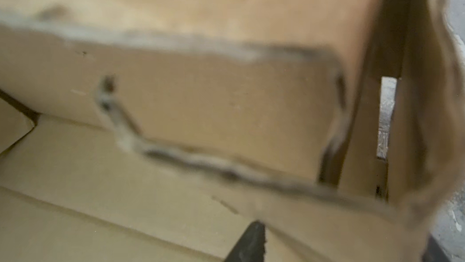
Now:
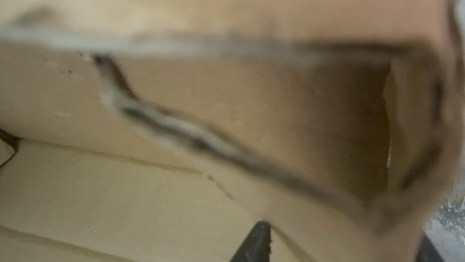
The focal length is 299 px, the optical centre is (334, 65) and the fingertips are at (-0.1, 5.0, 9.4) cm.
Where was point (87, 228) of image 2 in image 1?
[97, 200]
